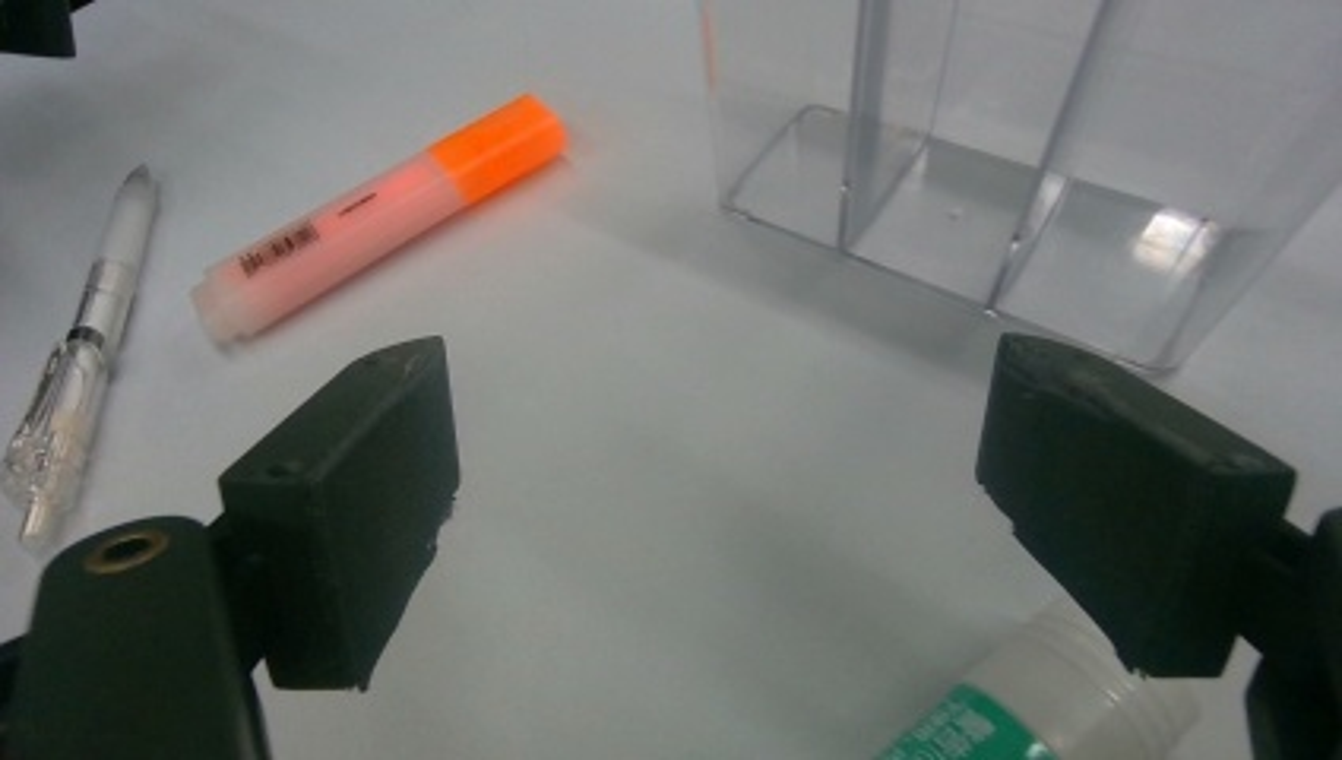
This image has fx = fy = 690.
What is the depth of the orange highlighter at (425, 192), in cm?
20.3
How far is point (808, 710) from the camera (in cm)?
12.9
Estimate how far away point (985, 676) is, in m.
0.11
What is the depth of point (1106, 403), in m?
0.08
